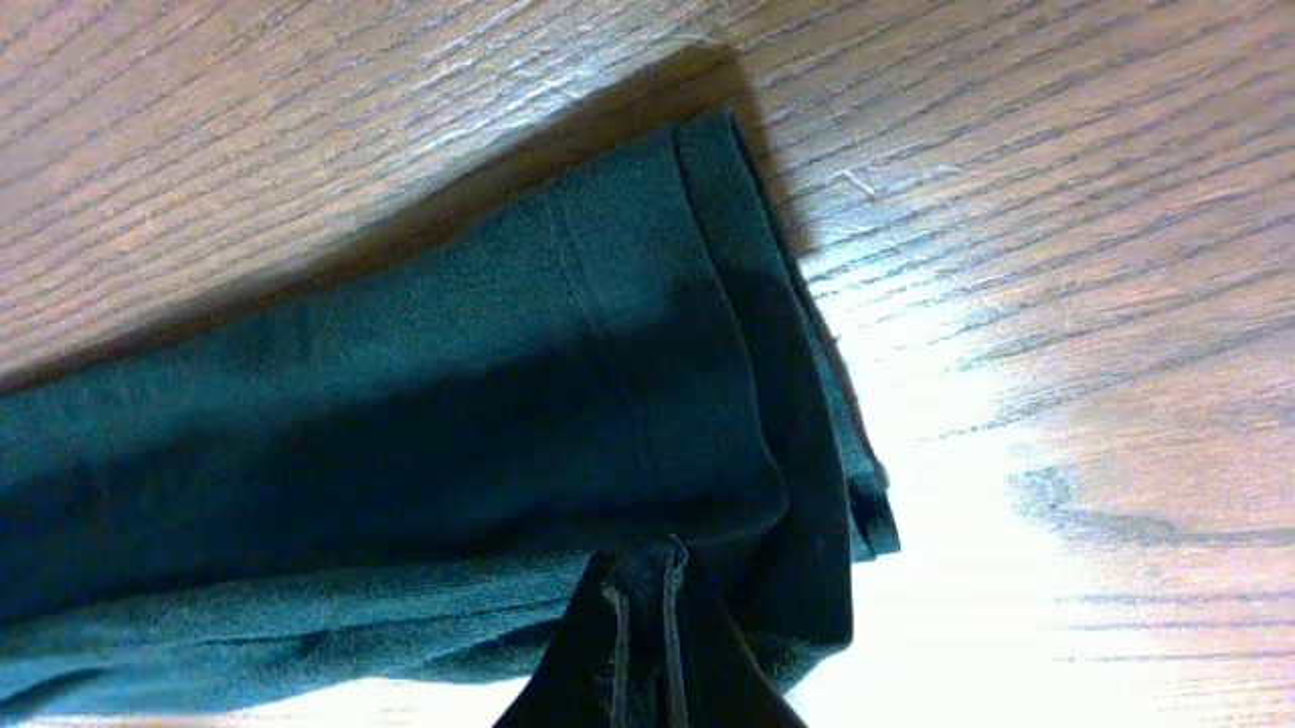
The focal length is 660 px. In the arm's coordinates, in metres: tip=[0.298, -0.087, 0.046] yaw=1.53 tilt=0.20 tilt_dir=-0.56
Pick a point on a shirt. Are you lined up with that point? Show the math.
Shirt: pixel (606, 385)
Spot straight below the gripper: (666, 394)
Offset right in the image ≈ -0.013 m
Offset up in the image ≈ -0.001 m
Image right, in the arm's axes = (cos(yaw), sin(yaw)) = (cos(1.53), sin(1.53)) = (0.041, 0.999)
Image up, in the arm's axes = (-sin(yaw), cos(yaw)) = (-0.999, 0.041)
Move = offset right * image right + offset up * image up = -0.013 * (0.041, 0.999) + (-0.001) * (-0.999, 0.041) = (0.000, -0.013) m
New position = tip + move = (0.298, -0.087) + (0.000, -0.013) = (0.298, -0.100) m
Length of the move = sqrt(0.000^2 + (-0.013)^2) = 0.013 m
Lined up (within 0.02 m)? 0.013 < 0.02, so yes
